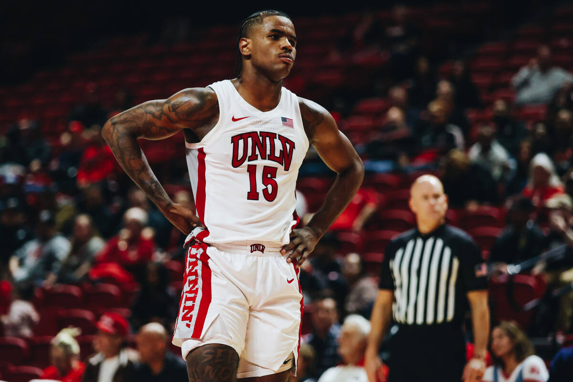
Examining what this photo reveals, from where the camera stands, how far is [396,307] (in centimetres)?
883

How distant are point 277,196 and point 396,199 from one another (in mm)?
11151

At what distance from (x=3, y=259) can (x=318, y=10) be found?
1487cm

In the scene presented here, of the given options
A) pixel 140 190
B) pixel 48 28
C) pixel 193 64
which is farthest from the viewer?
pixel 48 28

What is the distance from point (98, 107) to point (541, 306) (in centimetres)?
1570

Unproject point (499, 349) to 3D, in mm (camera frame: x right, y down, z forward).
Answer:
(1504, 1119, 10266)

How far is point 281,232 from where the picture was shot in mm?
6016

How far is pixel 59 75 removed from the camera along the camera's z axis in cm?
3259

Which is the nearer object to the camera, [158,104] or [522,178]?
[158,104]

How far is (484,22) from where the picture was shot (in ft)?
83.6

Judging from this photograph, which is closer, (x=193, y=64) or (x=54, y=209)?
(x=54, y=209)

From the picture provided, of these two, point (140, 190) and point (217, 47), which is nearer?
point (140, 190)

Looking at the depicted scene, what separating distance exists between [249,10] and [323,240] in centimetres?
1868

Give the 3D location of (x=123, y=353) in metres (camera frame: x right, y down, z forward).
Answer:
(-1.41, 1.41, 12.61)

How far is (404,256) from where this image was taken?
348 inches

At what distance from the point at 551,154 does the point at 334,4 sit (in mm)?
16590

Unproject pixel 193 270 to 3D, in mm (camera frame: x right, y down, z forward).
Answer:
(-379, 324, 5887)

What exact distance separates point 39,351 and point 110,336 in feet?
7.72

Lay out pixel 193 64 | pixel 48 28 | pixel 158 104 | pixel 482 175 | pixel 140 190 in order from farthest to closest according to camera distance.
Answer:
pixel 48 28, pixel 193 64, pixel 140 190, pixel 482 175, pixel 158 104

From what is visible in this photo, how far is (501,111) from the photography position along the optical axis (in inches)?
689

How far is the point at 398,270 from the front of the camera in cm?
884

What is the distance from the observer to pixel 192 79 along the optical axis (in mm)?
28016

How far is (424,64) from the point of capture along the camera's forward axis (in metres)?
20.7
